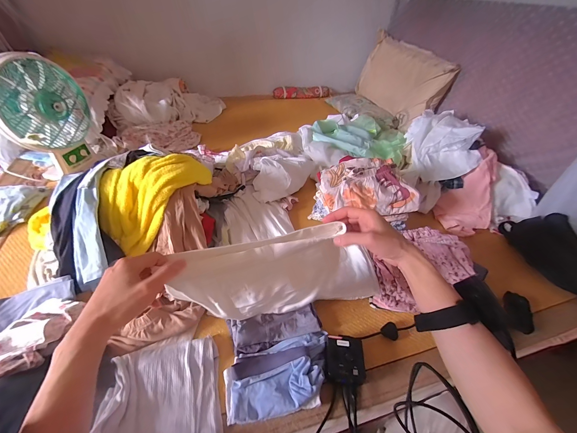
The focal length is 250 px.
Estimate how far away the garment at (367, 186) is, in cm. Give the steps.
Edge pixels: (315, 194), (420, 197)
True size: about 32.4 cm
Size in pixels = sqrt((420 - 315)^2 + (197 - 194)^2) = 105 px
Depth = focal length * true size / size in pixels = 250 * 32.4 / 105 = 77.1 cm
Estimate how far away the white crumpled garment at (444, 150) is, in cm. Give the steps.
Edge pixels: (405, 133), (482, 133)
True size: about 31.4 cm
Size in pixels = 482 - 405 = 77 px
Depth = focal length * true size / size in pixels = 250 * 31.4 / 77 = 101.9 cm
